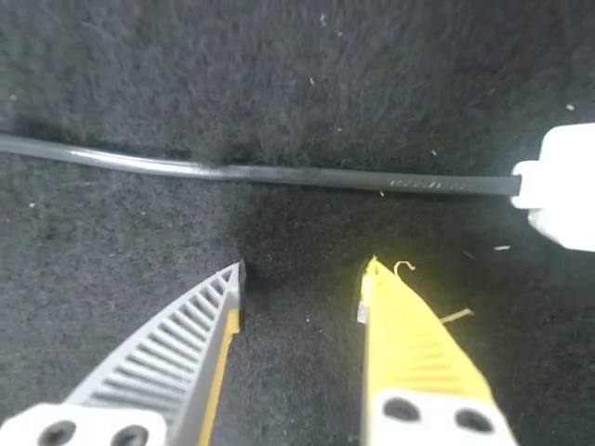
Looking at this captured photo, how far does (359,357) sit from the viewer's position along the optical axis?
0.13m

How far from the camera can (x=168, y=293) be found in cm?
12.4

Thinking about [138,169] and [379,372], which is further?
[138,169]

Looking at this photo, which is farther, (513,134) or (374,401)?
(513,134)

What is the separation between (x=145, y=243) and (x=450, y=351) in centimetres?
8.2

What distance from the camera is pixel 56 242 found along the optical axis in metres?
0.12

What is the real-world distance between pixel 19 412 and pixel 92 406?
8.6cm

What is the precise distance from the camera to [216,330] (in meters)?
0.10

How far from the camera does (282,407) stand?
0.14 m

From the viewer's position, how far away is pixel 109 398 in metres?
0.08

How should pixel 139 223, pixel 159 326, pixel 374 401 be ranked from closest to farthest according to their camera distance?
pixel 374 401 < pixel 159 326 < pixel 139 223

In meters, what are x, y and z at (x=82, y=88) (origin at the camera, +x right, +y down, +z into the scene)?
(-0.051, -0.032, 0.106)

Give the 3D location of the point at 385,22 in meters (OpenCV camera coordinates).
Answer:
(0.024, -0.046, 0.102)

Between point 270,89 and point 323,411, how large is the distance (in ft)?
0.33

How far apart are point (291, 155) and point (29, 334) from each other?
0.10 metres

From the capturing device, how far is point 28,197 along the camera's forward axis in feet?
0.38

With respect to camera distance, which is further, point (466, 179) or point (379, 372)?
point (466, 179)

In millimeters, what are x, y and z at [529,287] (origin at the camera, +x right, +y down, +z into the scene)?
(71, 21, 125)

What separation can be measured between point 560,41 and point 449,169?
4.0 cm

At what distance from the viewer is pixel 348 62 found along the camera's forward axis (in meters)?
0.10

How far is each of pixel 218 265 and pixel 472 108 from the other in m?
0.08

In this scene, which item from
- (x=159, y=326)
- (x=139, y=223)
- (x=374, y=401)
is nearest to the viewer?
(x=374, y=401)

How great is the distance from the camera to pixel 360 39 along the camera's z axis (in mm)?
103
